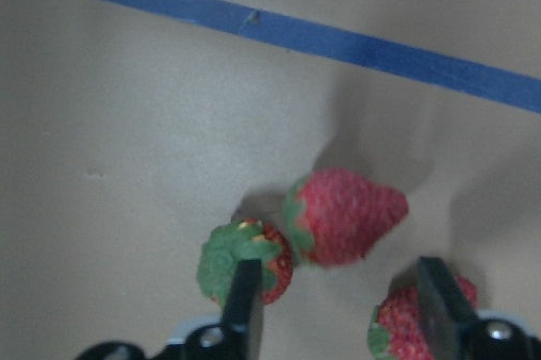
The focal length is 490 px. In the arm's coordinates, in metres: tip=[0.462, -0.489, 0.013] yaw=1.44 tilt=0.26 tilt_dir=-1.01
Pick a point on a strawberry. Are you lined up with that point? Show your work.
Strawberry: pixel (337, 213)
Spot straight below the gripper: (345, 257)
Error right in the image ≈ 0.000 m
Error up in the image ≈ 0.025 m
Image right, in the arm's axes = (cos(yaw), sin(yaw)) = (cos(1.44), sin(1.44)) = (0.130, 0.991)
Image up, in the arm's axes = (-sin(yaw), cos(yaw)) = (-0.991, 0.130)
Move = error right × image right + error up × image up = 0.000 × (0.130, 0.991) + 0.025 × (-0.991, 0.130) = (-0.025, 0.003) m
Target = tip + move = (0.462, -0.489) + (-0.025, 0.003) = (0.437, -0.486) m
Length of the move = √((-0.025)² + 0.003²) = 0.025 m
Lined up (within 0.02 m)? 0.025 ≥ 0.02, so no
